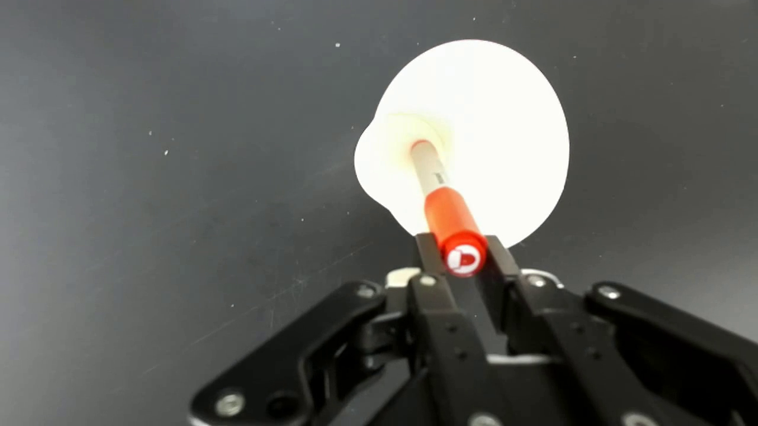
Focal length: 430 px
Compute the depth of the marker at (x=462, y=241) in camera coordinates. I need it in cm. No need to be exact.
Close to 15cm.
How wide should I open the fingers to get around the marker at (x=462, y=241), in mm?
I'd say 16mm.
